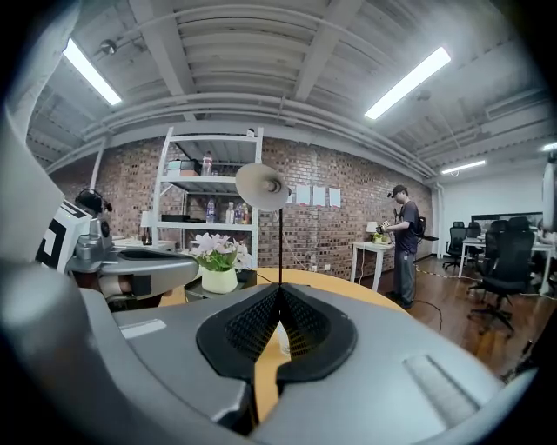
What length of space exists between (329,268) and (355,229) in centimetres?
80.4

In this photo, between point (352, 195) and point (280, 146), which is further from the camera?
point (352, 195)

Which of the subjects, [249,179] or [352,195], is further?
[352,195]

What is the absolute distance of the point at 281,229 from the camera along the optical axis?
49.8 centimetres

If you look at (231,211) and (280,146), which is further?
(280,146)

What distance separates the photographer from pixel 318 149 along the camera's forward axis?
195.9 centimetres

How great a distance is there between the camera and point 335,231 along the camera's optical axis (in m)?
1.972

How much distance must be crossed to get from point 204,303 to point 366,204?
2650 millimetres

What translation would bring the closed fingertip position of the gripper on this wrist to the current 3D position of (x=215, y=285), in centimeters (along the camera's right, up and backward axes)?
(-20.9, -16.6, -27.7)

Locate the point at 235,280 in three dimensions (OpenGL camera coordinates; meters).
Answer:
(-0.162, -0.218, -0.434)

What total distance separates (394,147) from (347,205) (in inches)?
60.18

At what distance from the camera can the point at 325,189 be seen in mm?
1958

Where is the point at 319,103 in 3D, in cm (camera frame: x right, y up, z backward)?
(62.8, 185.1, -163.2)

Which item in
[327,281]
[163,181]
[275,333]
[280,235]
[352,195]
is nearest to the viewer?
[275,333]

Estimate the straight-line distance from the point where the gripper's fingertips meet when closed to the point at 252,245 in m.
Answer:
1.050

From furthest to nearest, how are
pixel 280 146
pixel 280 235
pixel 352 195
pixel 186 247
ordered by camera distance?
pixel 352 195, pixel 280 146, pixel 186 247, pixel 280 235

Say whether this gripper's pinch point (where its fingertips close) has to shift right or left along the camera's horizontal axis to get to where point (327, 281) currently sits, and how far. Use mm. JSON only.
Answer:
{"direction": "right", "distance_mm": 265}

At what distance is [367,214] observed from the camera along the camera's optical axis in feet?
6.990

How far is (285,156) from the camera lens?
1.841 meters

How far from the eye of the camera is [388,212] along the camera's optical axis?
7.443 ft

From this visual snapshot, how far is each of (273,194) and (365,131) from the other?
2.276 metres

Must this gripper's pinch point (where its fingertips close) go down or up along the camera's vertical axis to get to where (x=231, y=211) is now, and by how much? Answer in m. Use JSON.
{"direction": "up", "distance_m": 0.129}

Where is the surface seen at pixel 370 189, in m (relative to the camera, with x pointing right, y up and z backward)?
(1.705, 0.587, -2.166)

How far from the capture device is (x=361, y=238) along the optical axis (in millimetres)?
2086

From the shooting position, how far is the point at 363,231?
209.9 centimetres

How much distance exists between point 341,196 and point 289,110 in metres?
1.516

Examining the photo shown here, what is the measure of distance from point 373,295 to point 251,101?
2521 mm
